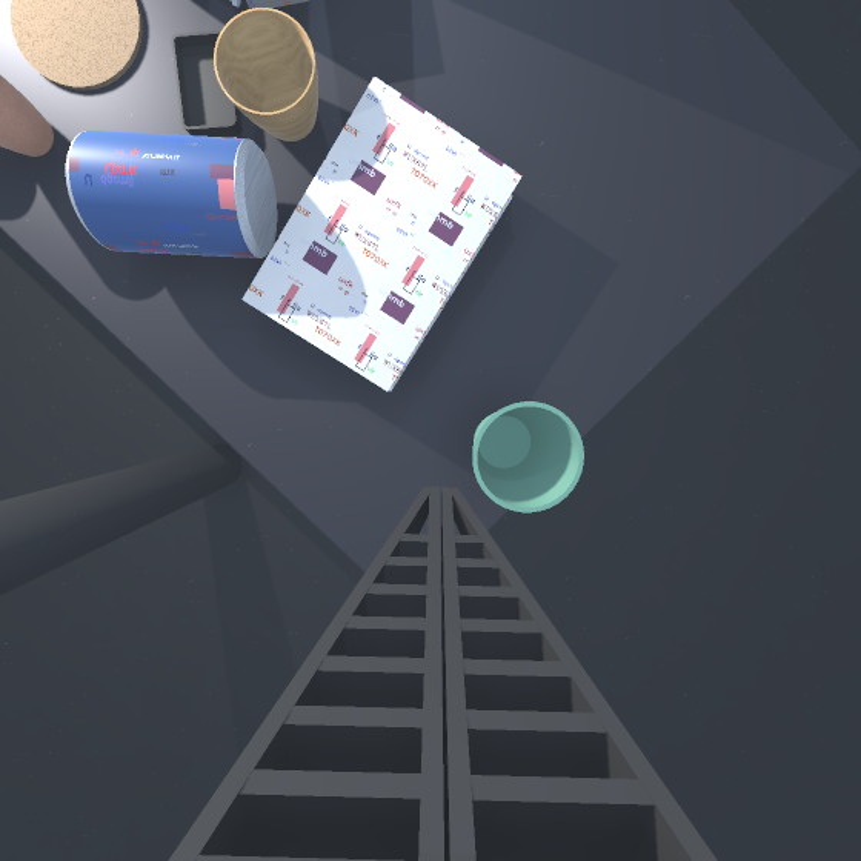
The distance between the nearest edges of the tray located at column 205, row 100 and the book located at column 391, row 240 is 0.078 m.
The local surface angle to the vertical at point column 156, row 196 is 70 deg.
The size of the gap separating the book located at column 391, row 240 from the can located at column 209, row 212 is 0.004 m.
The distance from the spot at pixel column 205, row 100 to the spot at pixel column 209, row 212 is 0.128 m.
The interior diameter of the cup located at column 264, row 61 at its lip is 0.061 m.
